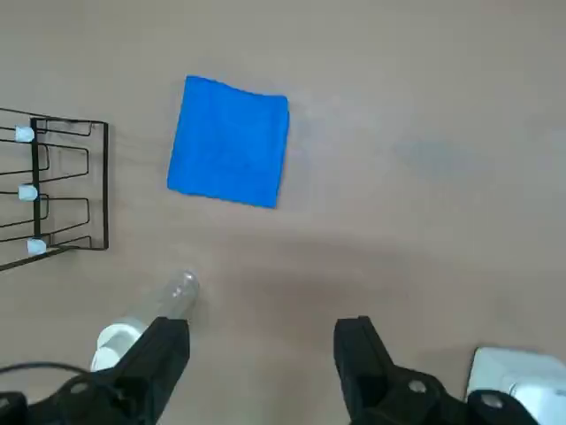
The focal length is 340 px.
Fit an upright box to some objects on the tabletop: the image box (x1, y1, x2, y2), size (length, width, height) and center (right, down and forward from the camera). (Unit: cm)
- blue cloth: [167, 76, 289, 208]; [18.6, 18.3, 3.5]; [-8.7, -11.5, 57.5] cm

